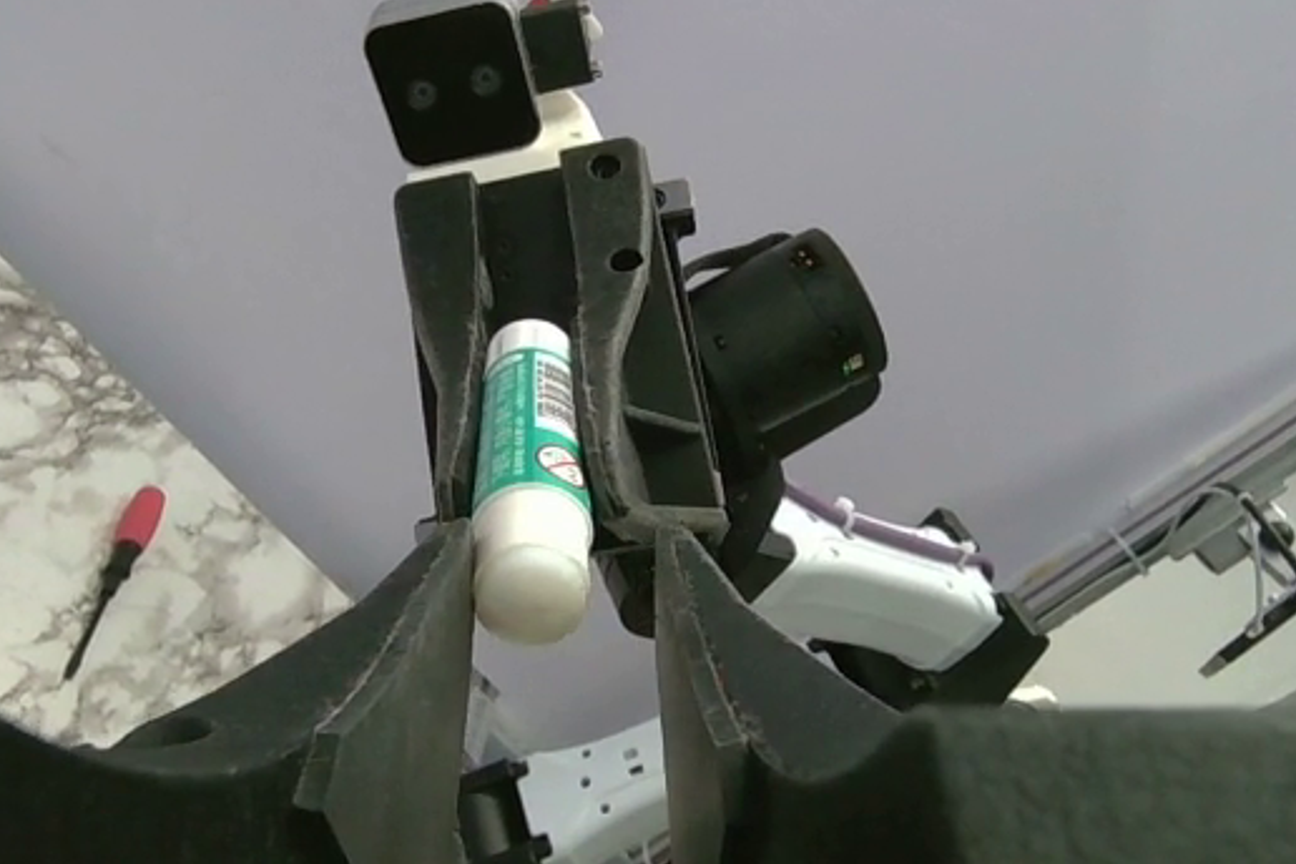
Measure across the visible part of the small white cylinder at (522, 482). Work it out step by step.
True size ≈ 1.8 cm
Edge pixels: (475, 482), (583, 482)
Apparent size = 583 - 475 = 108 px
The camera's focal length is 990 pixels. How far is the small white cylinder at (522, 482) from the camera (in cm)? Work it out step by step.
Depth = focal length · true size / apparent size = 990 · 1.8 / 108 = 16.5 cm
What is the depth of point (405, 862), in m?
0.084
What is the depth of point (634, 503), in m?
0.171
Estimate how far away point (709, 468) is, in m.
0.233
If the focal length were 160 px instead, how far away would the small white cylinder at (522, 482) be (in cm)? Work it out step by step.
Depth = focal length · true size / apparent size = 160 · 1.8 / 108 = 2.7 cm
